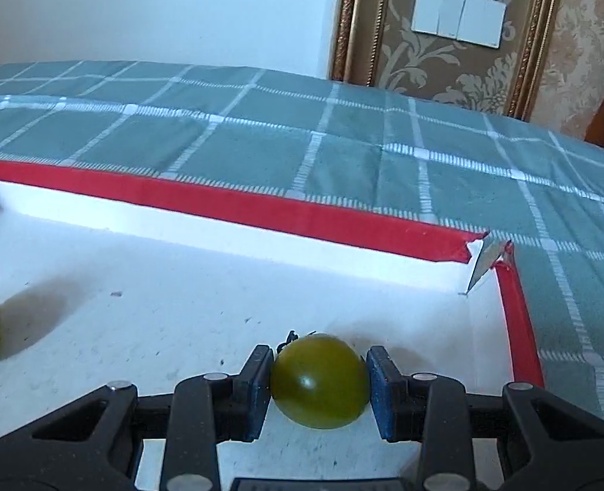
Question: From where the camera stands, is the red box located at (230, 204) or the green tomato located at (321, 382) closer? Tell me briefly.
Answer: I'd say the green tomato.

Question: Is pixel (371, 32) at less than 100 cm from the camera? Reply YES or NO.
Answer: YES

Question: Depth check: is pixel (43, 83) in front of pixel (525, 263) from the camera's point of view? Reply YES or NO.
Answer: NO

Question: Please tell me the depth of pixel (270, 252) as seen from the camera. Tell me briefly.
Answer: Close to 22.1 cm.

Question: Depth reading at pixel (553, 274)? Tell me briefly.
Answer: Estimated at 24.6 cm.

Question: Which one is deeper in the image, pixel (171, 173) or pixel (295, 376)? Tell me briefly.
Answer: I'd go with pixel (171, 173).

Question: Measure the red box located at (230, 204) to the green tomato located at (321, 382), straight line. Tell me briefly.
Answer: approx 11.9 cm

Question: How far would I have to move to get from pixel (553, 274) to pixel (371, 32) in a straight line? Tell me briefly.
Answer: 56.1 cm

